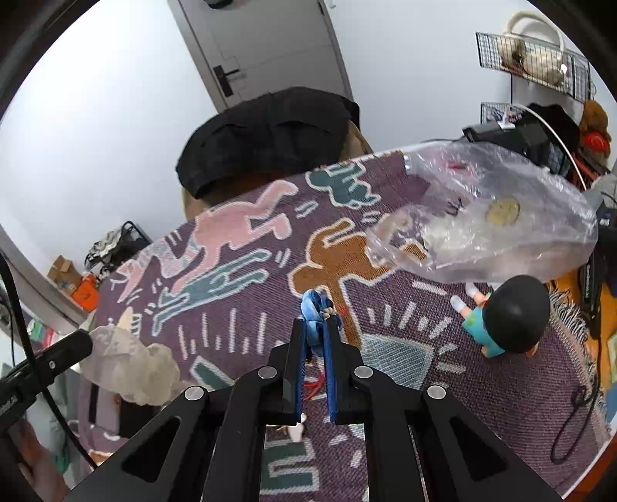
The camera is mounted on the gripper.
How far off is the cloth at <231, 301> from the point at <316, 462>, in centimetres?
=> Straight-line distance, the point at <316, 462> to the cloth at <231, 301>: 22.2 cm.
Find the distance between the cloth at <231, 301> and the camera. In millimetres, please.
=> The cloth at <231, 301> sits 303 mm from the camera.
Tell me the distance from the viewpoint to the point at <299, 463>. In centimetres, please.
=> Seen from the camera, the point at <299, 463> lies at a depth of 16.1 cm.
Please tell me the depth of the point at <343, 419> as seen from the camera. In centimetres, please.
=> The depth of the point at <343, 419> is 6.3 cm.
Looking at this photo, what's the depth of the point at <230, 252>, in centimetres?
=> In this image, the depth of the point at <230, 252> is roughly 36.9 cm.
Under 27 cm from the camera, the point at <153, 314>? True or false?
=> false
